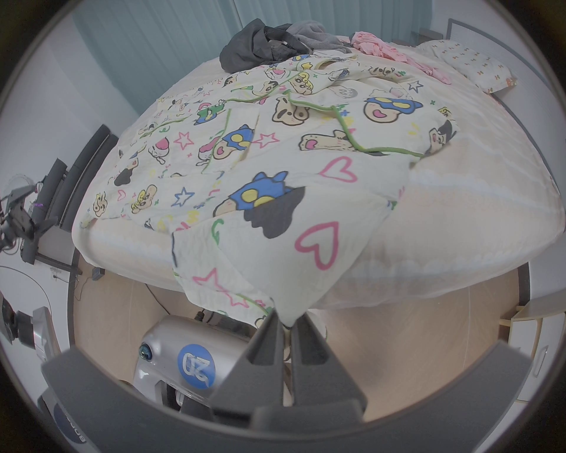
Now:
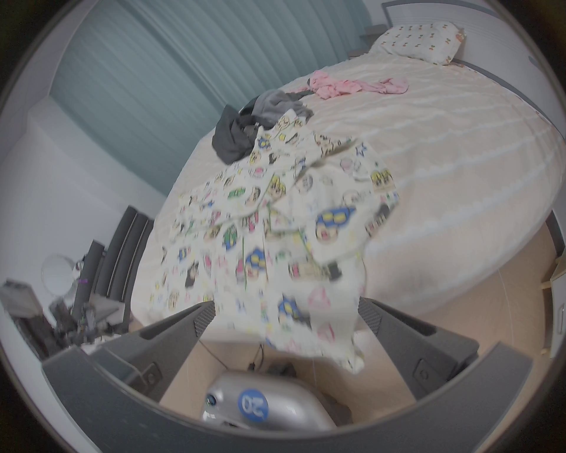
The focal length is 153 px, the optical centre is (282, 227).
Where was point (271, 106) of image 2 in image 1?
[310, 31]
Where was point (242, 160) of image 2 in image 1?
[256, 67]
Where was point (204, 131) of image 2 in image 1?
[211, 57]
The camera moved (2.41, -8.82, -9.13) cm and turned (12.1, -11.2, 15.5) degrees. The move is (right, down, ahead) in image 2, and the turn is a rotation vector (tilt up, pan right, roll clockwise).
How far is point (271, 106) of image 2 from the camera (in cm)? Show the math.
Match in image 1: (310, 31)
Lens distortion: too large to triangulate
Depth ≈ 40.5 cm
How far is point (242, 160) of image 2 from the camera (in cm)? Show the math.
Match in image 1: (256, 67)
Lens distortion: too large to triangulate
Depth ≈ 44.3 cm
